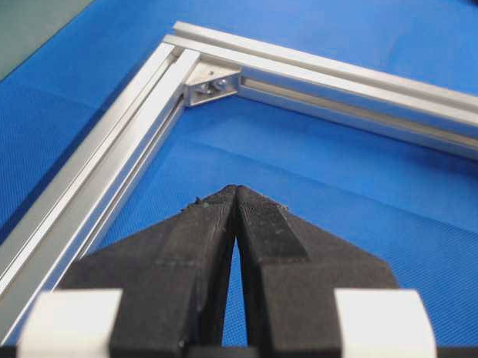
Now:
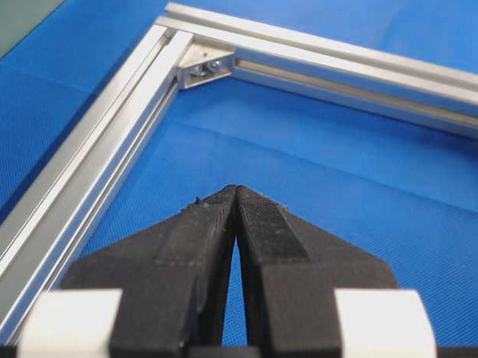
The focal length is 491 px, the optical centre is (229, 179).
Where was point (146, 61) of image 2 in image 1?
[153, 79]
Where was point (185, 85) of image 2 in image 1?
[191, 103]
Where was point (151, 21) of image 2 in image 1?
[159, 40]
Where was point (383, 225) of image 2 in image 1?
[384, 244]
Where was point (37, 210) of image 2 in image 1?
[44, 222]
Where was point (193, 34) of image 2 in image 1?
[200, 52]
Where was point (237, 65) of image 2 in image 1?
[243, 83]
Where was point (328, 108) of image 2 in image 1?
[330, 128]
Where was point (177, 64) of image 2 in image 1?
[184, 81]
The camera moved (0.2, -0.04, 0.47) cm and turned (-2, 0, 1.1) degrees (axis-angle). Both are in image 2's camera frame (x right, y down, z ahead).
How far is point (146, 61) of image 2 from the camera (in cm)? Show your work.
Same point in image 1: (153, 79)
Lens distortion: small
Corrected for the turn = (153, 79) rotated by (2, 0, -1.1) degrees = (150, 63)
Parallax in x = 150 - 146 = 4 px, too small to triangulate
Estimated depth: about 32.2 cm
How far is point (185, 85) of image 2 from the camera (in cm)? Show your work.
Same point in image 1: (191, 103)
Lens distortion: small
Corrected for the turn = (191, 103) rotated by (2, 0, -1.1) degrees = (189, 86)
Parallax in x = 189 - 185 = 4 px, too small to triangulate
Estimated depth: about 32.5 cm
